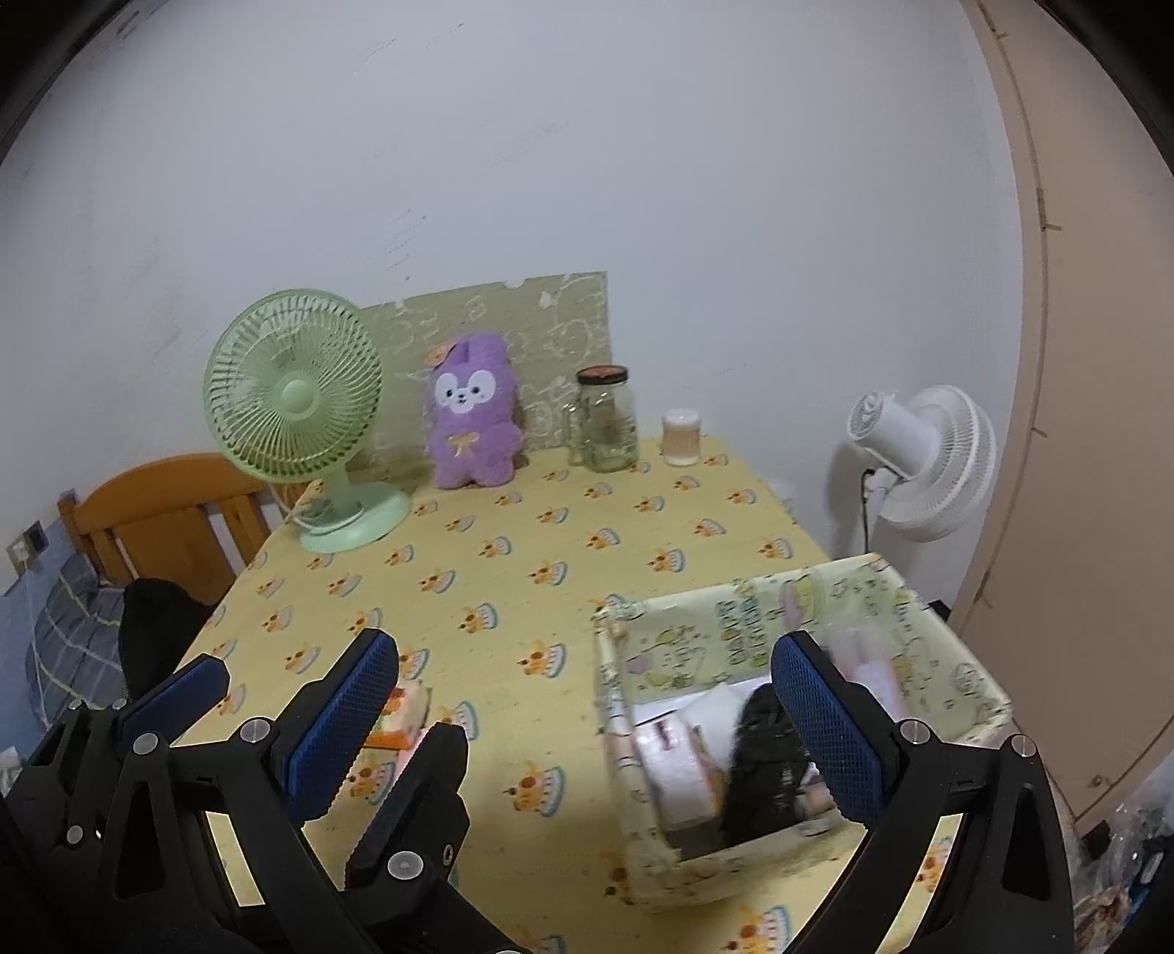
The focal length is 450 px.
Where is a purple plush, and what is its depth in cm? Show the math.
Position in the image: (470, 415)
Endpoints: (429, 417), (516, 406)
Span in the image = √((516 − 429)² + (417 − 406)²) = 88 px
Real span ≈ 12.8 cm
Distance = focal length × real span ÷ span in the image = 450 × 12.8 ÷ 88 = 65.5 cm
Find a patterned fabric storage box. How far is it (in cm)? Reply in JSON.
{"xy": [764, 624], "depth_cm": 26.3}
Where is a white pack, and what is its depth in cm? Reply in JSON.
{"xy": [672, 760], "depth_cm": 16.5}
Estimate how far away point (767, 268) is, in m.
0.63
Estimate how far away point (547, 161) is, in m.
0.53
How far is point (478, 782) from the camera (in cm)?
25.0
